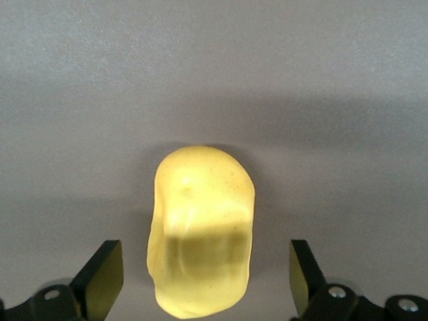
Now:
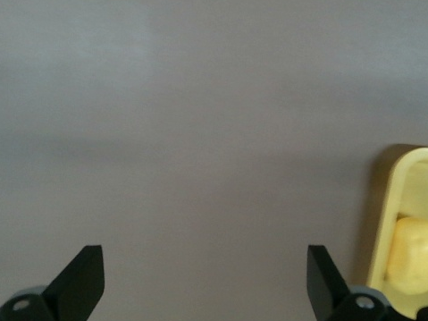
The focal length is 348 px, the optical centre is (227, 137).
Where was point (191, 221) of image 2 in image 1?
[259, 233]
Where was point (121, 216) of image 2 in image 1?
[105, 226]
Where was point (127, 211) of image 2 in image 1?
[118, 214]
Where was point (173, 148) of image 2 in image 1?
[228, 73]
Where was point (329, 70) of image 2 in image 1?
out of view
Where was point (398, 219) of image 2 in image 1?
out of view
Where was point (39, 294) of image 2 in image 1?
on the gripper
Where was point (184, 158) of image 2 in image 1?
[251, 95]
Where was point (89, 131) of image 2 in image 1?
[35, 29]
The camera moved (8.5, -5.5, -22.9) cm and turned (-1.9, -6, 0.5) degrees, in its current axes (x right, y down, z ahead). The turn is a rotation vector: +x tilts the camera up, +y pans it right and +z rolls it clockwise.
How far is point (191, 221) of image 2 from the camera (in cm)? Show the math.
In image 1: (259, 233)
Lens distortion: small
Corrected for the turn = (259, 233) rotated by (1.9, 6, -0.5) degrees = (297, 222)
Disparity in x = 297 − 191 = 106 px
Pixels from centre = 297 − 227 = 70 px
Depth = (focal length × move right − pixels from centre × move ahead) / disparity = (348 × 8.5 − 70 × (-22.9)) / 106 = (2958 − (-1603)) / 106 = 4561 / 106 = 43.0 cm
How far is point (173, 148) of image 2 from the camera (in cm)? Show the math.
In image 1: (228, 73)
Lens distortion: small
Corrected for the turn = (228, 73) rotated by (1.9, 6, -0.5) degrees = (264, 60)
Disparity in x = 264 − 173 = 91 px
Pixels from centre = 264 − 227 = 37 px
Depth = (focal length × move right − pixels from centre × move ahead) / disparity = (348 × 8.5 − 37 × (-22.9)) / 91 = (2958 − (-847.3)) / 91 = 3805.3 / 91 = 41.8 cm
